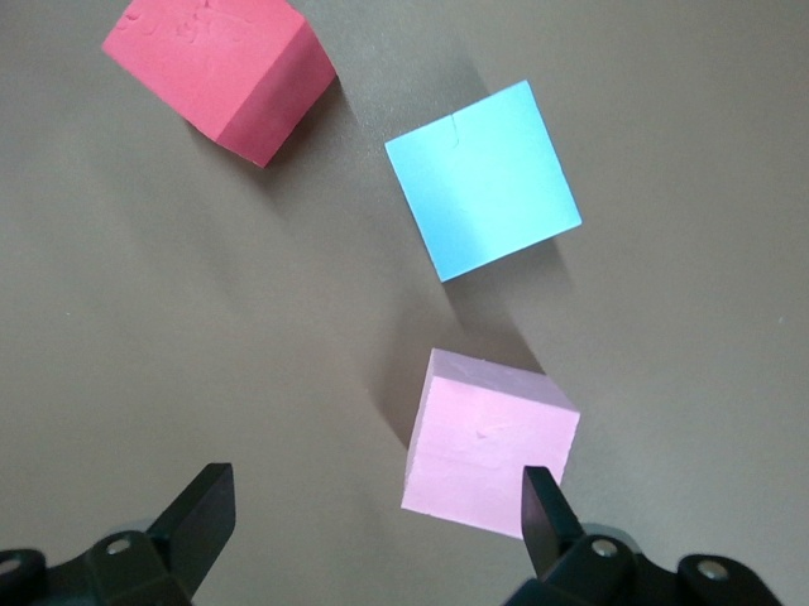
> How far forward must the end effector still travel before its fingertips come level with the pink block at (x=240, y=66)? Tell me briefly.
Close to 4.3 cm.
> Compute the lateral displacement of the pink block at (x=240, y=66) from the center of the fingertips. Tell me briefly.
Something like 5.7 cm left.
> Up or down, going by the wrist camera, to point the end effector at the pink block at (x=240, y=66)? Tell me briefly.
Direction: up.
